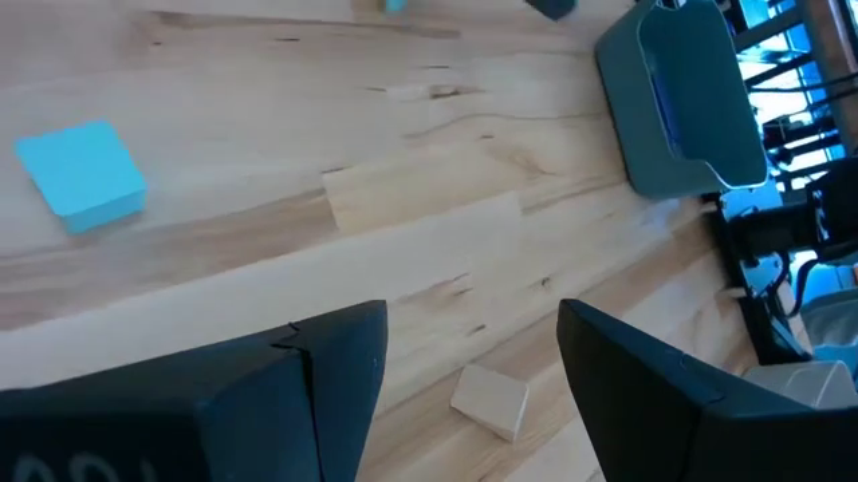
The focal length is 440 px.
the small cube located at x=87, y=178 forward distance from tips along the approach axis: 2.2 in.
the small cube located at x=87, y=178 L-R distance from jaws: Left by 5.3 in.
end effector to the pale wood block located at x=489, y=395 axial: 4.6 in.
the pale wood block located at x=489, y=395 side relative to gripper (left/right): Right.
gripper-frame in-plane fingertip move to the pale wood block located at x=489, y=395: Right by 0.9 in, then down by 4.7 in.
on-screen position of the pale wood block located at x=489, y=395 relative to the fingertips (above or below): Below.
